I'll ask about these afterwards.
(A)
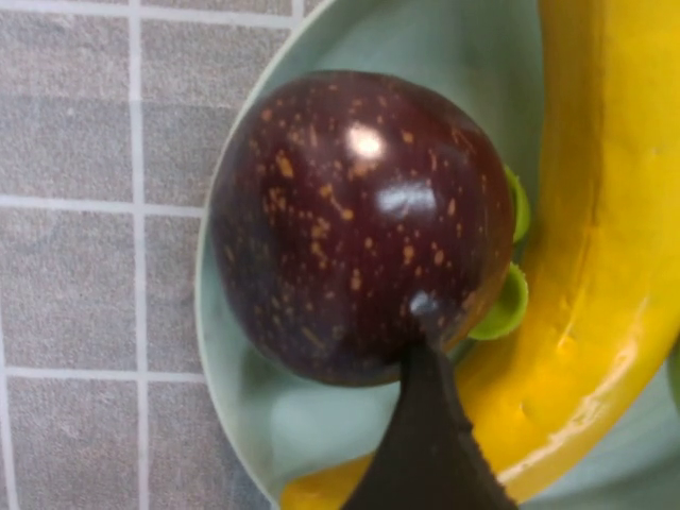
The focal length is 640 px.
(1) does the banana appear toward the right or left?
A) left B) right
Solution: B
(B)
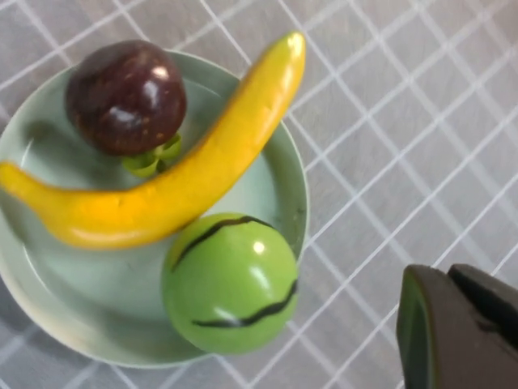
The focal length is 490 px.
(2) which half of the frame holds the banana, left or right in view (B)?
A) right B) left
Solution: B
